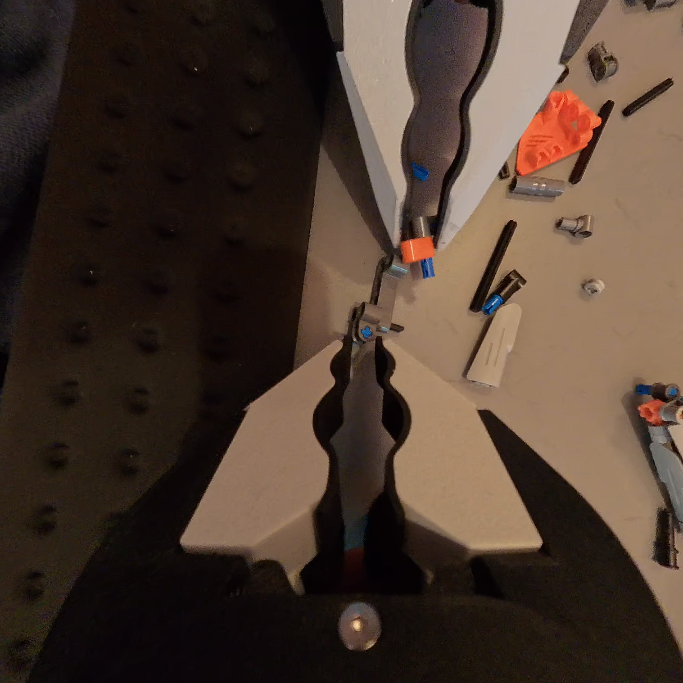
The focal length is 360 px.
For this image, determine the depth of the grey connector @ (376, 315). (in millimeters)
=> 156 mm
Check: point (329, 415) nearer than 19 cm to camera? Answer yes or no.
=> yes
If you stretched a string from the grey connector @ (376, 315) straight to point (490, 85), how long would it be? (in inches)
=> 3.3 in
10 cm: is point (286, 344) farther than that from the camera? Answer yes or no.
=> yes
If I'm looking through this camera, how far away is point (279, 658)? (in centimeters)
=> 4.3 cm
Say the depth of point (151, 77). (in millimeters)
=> 152 mm
